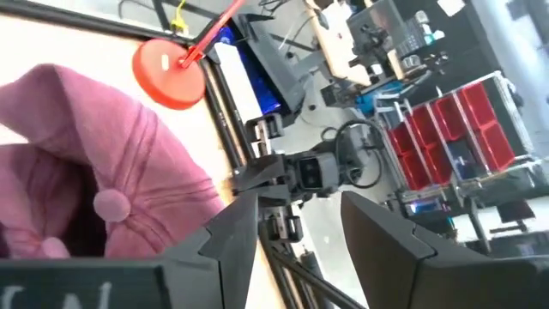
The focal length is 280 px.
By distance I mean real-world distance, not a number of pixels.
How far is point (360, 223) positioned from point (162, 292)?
0.07 m

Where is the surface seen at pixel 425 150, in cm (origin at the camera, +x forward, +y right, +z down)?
(352.5, 190.3, -8.4)

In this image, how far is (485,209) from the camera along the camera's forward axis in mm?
3116

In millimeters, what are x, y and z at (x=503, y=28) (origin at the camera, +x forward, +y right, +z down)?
(3154, 2597, -1472)

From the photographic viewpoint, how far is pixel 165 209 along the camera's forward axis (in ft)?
0.49

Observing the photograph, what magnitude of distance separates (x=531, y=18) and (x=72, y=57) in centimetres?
433.1

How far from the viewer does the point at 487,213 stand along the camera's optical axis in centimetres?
309.8

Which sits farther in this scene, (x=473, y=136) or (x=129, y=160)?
(x=473, y=136)

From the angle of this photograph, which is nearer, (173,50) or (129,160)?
(129,160)

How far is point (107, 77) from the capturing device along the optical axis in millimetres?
463

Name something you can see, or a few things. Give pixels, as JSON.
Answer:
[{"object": "hat", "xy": [102, 185]}]

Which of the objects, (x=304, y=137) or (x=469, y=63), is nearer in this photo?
(x=304, y=137)

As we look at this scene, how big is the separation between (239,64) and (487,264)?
2.575ft

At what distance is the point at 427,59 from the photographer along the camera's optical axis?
3.39 m

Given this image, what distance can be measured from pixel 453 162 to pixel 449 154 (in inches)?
4.23

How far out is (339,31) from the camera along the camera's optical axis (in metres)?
1.96

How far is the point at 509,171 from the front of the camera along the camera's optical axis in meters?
3.19

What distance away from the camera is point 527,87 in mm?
3162
